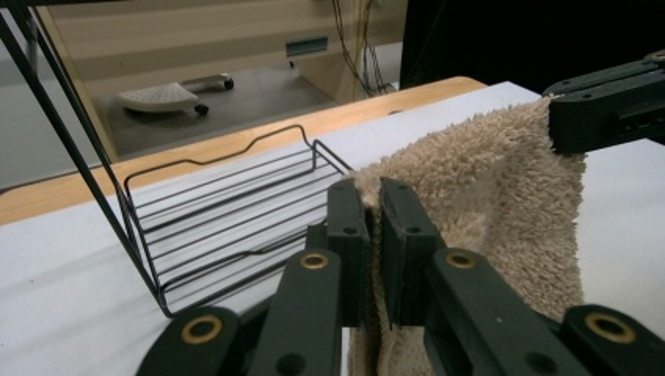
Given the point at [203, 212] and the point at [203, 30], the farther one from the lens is the point at [203, 30].
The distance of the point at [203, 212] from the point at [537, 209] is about 30.6 cm.
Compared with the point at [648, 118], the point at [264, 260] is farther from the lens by 18.0 cm.
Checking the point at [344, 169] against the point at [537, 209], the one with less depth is the point at [537, 209].
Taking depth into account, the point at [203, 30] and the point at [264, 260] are 121.6 cm apart.
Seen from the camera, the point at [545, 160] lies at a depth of 12.8 cm.
